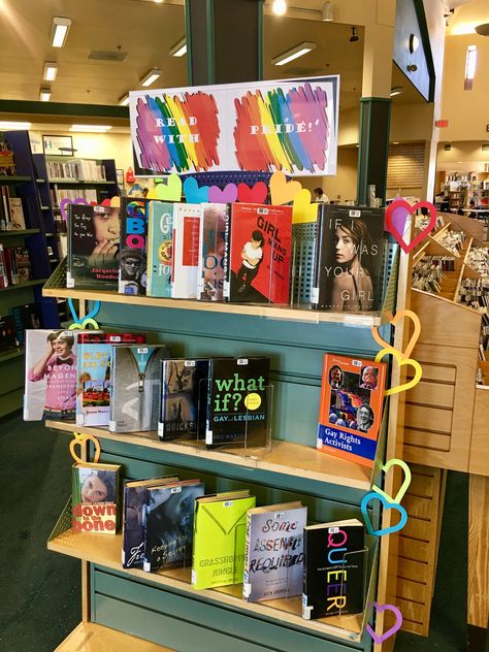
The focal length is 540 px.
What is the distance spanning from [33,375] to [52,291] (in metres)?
0.32

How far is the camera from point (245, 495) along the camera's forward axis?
183cm

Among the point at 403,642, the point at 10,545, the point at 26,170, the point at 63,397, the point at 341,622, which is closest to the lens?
the point at 341,622

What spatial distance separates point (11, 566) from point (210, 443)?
1.81 metres

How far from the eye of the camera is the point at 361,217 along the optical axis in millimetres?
1479

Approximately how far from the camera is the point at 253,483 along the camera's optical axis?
2018mm

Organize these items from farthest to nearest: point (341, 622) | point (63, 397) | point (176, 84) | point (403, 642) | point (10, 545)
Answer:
point (176, 84), point (10, 545), point (403, 642), point (63, 397), point (341, 622)

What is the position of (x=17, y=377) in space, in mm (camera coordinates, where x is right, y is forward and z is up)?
(-2128, 5055, -478)

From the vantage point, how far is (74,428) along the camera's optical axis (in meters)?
1.92

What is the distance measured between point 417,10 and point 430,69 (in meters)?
2.41

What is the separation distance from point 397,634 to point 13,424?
3.61 m

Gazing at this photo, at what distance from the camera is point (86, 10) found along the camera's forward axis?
260 inches

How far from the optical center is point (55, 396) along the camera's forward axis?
6.42ft

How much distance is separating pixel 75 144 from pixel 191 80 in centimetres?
1308

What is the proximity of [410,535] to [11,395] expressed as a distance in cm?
394

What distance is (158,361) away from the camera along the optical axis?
1876 mm

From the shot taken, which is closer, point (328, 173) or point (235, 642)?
point (328, 173)

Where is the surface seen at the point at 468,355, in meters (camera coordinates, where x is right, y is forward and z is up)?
(0.80, 1.93, -0.10)

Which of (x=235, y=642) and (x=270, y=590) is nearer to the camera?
(x=270, y=590)

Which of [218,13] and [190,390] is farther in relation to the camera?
[218,13]

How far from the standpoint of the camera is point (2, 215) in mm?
4992

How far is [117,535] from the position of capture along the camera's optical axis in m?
2.11

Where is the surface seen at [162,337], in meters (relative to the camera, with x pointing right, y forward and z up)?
(-0.32, 2.10, -0.05)
